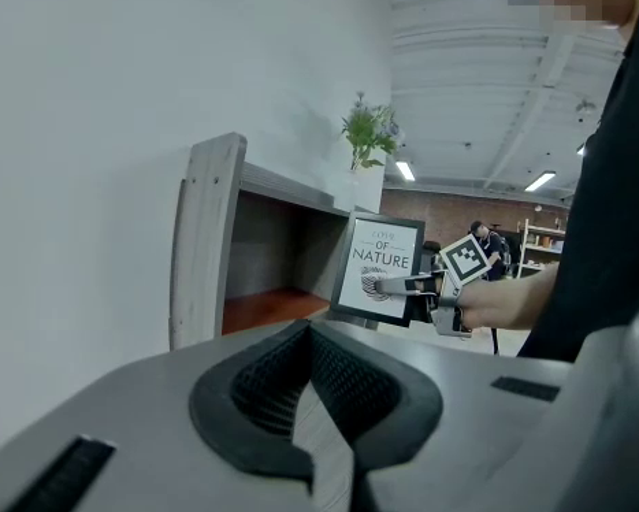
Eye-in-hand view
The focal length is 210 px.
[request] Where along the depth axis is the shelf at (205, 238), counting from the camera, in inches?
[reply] 8.8 in
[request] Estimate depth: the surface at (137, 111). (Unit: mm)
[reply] 172 mm
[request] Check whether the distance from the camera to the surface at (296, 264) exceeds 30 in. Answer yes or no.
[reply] no
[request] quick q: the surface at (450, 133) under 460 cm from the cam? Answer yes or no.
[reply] yes
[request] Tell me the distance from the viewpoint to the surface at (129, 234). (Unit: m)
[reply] 0.217 m
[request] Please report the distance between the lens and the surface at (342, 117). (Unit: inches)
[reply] 22.8 in
